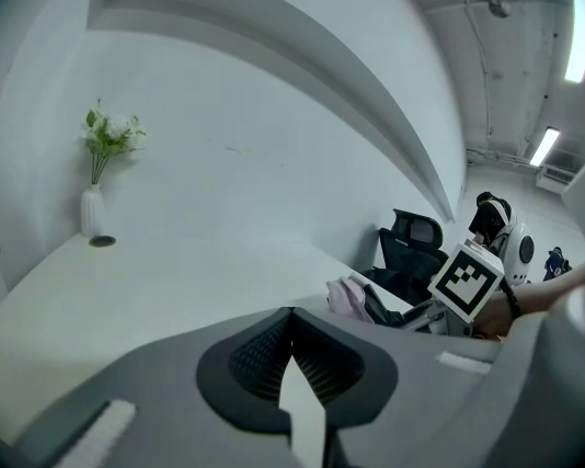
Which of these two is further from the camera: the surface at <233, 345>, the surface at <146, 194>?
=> The surface at <146, 194>.
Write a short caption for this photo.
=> A robot gripper reaches over a white table with a vase of white flowers in the corner.
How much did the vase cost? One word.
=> Unknown
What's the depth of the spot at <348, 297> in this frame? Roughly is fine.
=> 25 centimeters.
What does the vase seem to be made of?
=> White ceramic, it seems
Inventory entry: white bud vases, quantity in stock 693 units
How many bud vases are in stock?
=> 693 units
